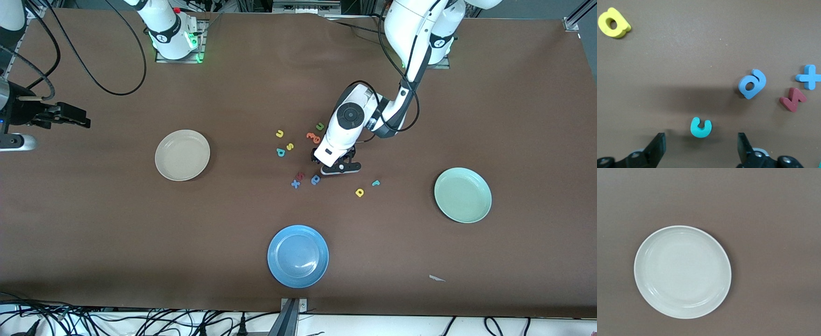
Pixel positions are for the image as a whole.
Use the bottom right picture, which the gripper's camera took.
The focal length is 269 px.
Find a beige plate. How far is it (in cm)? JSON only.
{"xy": [683, 271], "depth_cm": 56.4}
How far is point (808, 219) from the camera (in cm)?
52.4
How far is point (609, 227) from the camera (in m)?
0.55
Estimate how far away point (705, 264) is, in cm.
55.6
